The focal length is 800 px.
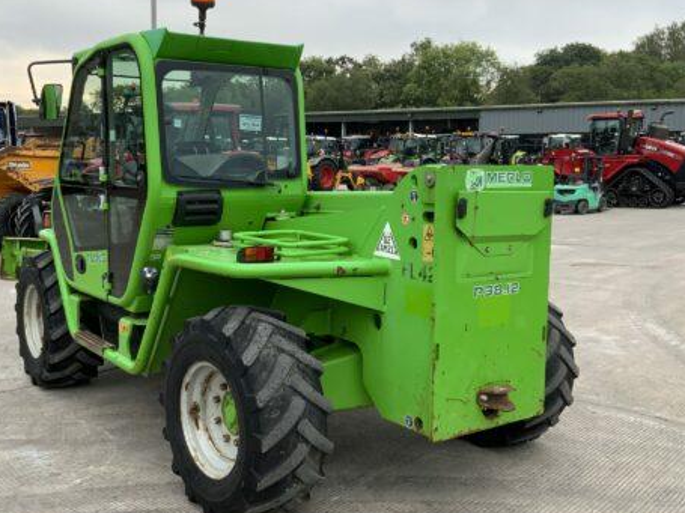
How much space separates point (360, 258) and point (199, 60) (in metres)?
1.58

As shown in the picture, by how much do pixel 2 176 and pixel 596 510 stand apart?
1242 centimetres

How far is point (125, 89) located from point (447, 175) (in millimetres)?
2122

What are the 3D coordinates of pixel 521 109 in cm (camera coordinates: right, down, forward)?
(1174, -968, 5254)

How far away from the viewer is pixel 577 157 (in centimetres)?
2386

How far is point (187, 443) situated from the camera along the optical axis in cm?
393

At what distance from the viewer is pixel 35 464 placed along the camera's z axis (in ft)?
14.5

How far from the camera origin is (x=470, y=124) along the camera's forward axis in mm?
65132

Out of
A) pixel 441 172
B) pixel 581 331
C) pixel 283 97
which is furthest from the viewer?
pixel 581 331

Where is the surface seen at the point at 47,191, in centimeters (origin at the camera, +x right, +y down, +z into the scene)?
(-461, -101, 1241)

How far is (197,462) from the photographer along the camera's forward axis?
3.88 m

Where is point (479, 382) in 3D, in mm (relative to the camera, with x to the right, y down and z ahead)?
(634, 585, 3723)

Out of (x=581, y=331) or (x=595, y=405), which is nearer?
(x=595, y=405)

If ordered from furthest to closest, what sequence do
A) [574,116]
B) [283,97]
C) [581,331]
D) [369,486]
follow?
[574,116] → [581,331] → [283,97] → [369,486]

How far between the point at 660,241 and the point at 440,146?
19.6 metres

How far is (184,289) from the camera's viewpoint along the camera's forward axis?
14.1ft

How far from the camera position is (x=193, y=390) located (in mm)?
3990

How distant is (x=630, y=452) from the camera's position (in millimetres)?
4800

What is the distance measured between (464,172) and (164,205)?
1.70m

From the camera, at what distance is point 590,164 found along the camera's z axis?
2407cm

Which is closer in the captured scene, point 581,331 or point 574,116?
point 581,331

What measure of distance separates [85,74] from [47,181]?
30.8 feet

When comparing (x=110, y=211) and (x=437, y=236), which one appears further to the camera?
(x=110, y=211)
